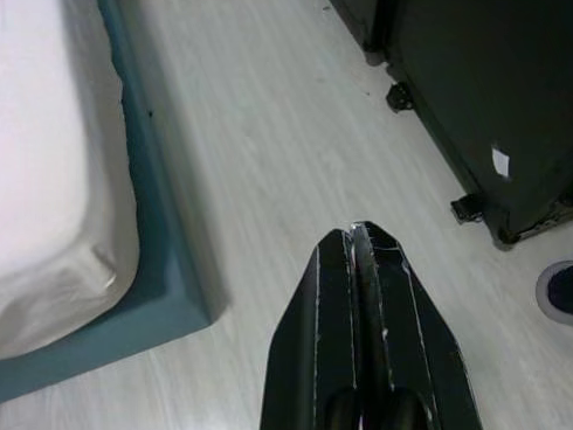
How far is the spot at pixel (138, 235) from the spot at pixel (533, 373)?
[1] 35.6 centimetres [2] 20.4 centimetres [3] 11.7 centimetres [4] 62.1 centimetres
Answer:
[4]
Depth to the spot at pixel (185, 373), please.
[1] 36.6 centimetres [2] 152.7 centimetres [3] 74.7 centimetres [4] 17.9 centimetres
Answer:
[3]
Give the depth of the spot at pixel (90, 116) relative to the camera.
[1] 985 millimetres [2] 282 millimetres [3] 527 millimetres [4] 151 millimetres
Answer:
[3]
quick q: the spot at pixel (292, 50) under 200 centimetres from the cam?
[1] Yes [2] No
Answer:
[1]
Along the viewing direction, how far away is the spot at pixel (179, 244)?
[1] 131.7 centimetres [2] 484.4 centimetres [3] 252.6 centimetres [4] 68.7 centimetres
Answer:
[4]
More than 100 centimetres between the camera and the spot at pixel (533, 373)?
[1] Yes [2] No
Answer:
[2]
